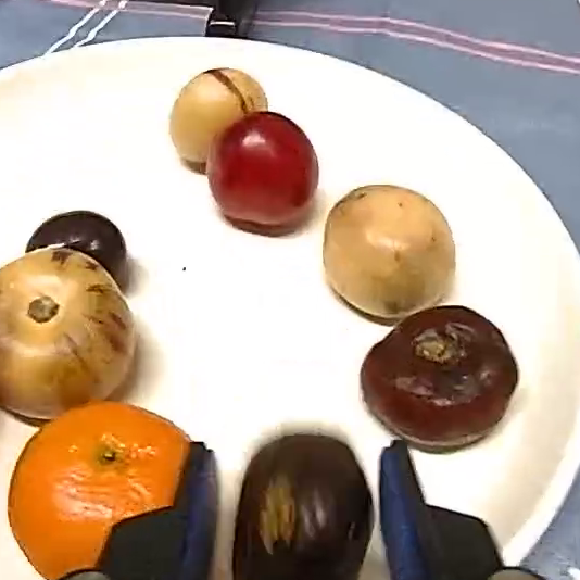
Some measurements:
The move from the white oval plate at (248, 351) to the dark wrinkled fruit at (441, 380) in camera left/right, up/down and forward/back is 5.2 cm right, 0.5 cm down and 2.9 cm back.
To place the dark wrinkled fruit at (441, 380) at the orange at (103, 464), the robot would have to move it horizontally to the left in the image.
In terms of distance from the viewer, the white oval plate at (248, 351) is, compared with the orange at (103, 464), farther.
